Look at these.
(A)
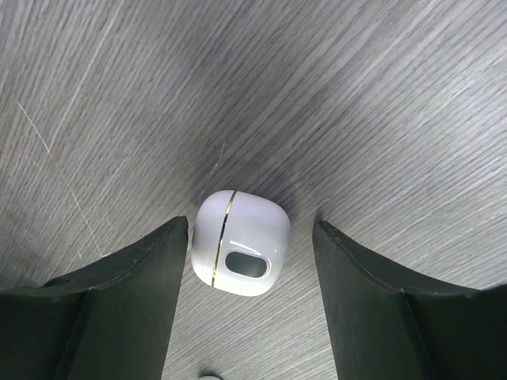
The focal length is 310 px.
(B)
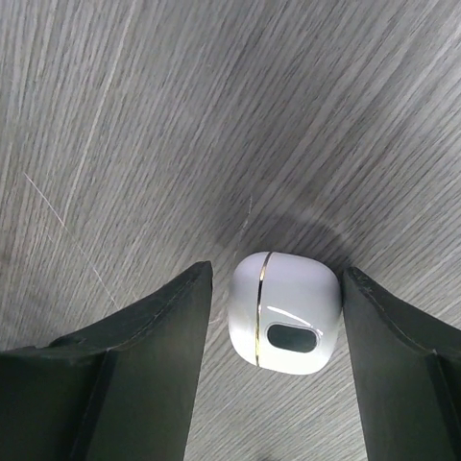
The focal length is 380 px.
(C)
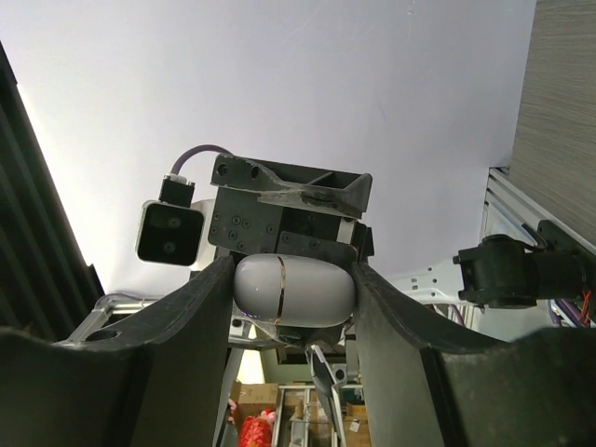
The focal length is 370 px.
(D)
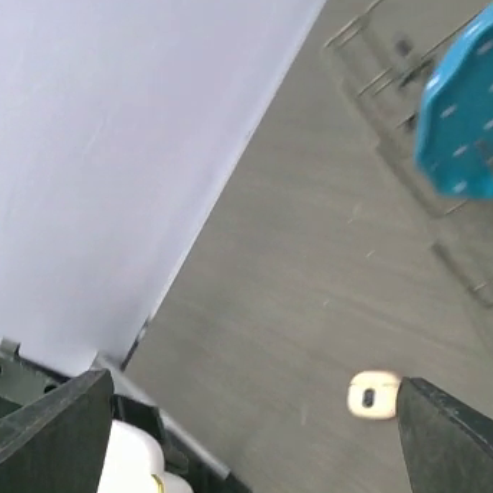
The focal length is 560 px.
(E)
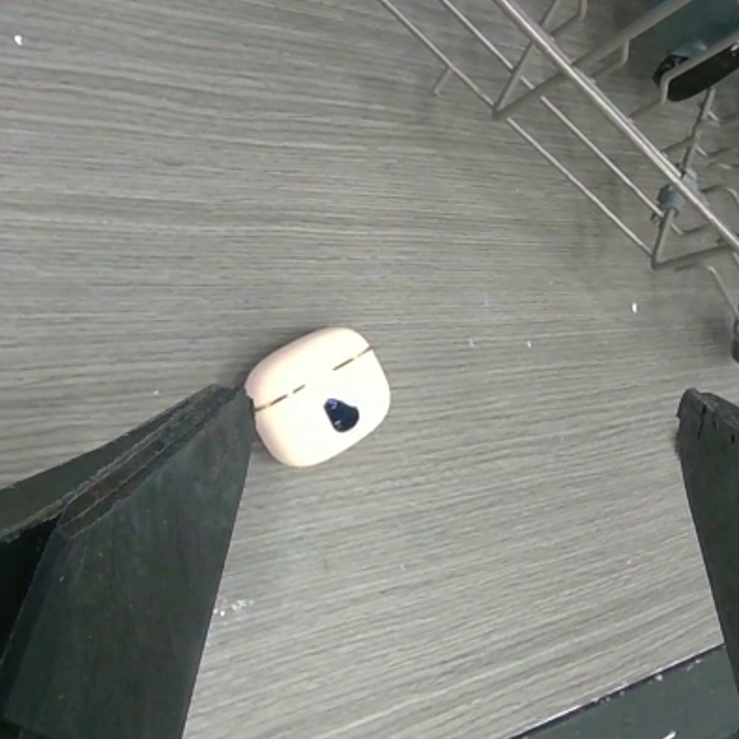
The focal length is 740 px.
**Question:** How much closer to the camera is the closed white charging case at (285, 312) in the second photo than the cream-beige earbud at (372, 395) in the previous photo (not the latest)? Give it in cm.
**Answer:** 38.6

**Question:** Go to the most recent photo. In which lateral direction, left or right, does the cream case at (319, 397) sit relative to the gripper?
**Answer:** left

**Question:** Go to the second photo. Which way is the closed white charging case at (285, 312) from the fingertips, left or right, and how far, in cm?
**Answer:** 0.4 right

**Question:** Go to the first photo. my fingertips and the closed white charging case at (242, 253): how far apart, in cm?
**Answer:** 1.7

